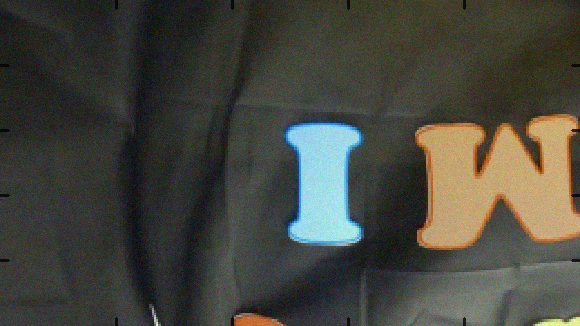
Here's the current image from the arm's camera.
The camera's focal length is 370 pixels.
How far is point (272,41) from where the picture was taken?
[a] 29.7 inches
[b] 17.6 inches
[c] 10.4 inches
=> [a]
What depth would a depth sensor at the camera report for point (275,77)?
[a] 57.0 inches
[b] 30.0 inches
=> [b]
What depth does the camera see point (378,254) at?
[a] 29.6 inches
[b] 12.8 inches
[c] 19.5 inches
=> [a]
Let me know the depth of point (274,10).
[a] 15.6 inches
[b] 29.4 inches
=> [b]
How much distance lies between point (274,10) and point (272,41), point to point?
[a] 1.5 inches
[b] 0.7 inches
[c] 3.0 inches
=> [c]
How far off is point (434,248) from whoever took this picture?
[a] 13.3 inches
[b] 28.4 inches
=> [b]
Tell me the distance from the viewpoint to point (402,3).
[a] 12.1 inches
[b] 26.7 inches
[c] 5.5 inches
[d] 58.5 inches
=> [b]
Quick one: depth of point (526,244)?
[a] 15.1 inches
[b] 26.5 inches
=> [b]
